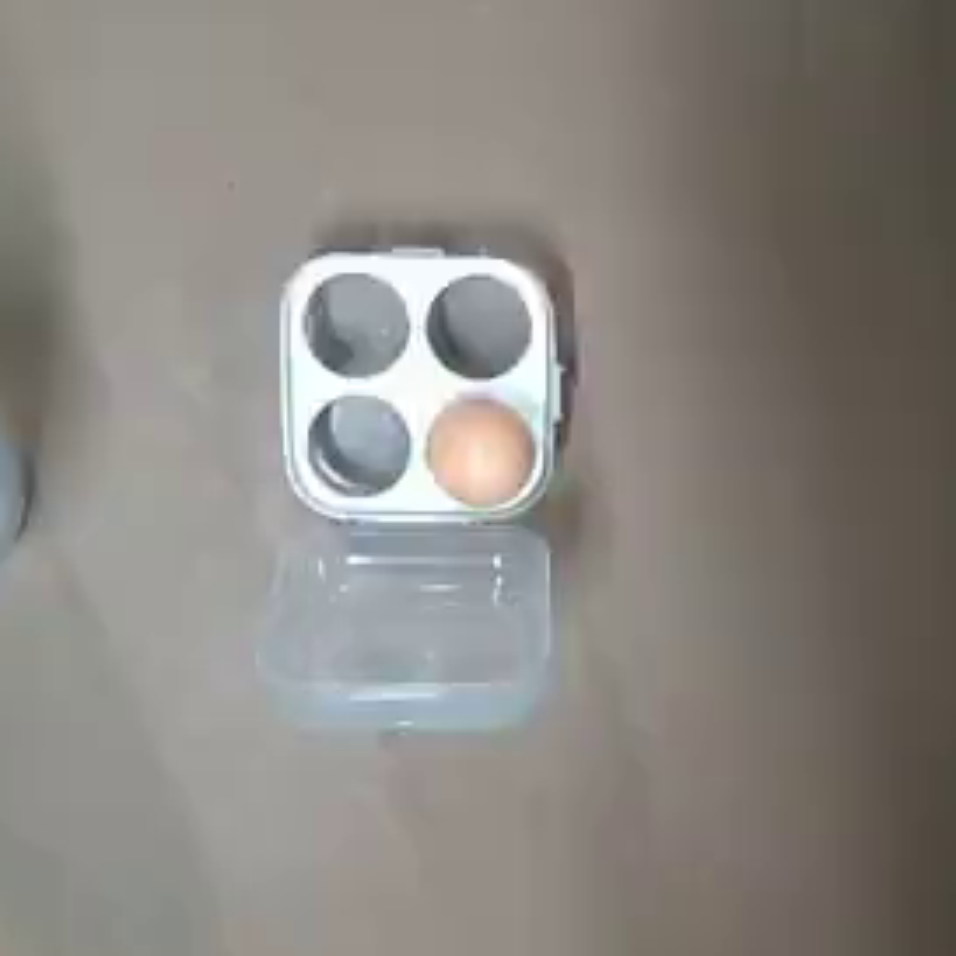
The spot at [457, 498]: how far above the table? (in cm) around 4.0 cm
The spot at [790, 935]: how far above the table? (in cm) around 0.0 cm
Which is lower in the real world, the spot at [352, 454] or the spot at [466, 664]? the spot at [352, 454]
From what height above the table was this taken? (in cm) around 56.3 cm
